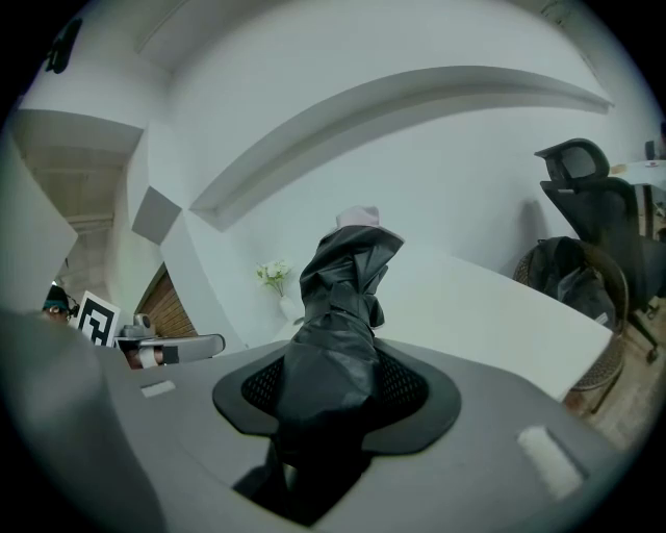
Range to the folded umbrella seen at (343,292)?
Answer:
I'd say 10.4 cm.
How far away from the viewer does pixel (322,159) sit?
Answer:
58.6 cm.
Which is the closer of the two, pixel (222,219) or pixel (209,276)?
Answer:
Pixel (209,276).
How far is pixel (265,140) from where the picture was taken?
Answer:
Depth: 47.5 cm.
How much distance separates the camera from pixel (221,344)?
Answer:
Depth: 16.6 cm.
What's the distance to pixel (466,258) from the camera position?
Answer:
Roughly 54.6 cm from the viewpoint.
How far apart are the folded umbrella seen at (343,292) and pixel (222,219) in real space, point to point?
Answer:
Estimated: 93.1 cm.
